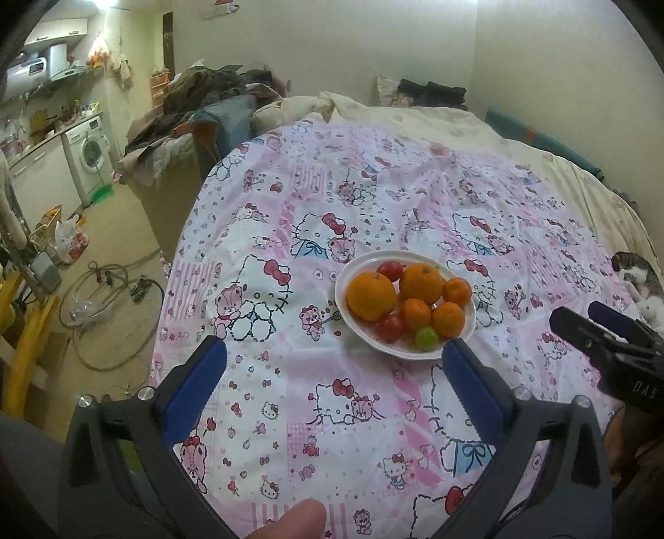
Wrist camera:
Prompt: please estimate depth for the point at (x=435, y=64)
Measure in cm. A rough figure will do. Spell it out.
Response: one hundred twenty-five centimetres

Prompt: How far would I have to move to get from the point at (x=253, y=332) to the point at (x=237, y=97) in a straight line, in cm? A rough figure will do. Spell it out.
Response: seventy centimetres

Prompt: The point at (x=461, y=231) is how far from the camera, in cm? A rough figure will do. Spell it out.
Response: forty-eight centimetres

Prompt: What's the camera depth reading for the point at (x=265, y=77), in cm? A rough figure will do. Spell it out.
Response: one hundred four centimetres

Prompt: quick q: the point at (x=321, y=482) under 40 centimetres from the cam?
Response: yes

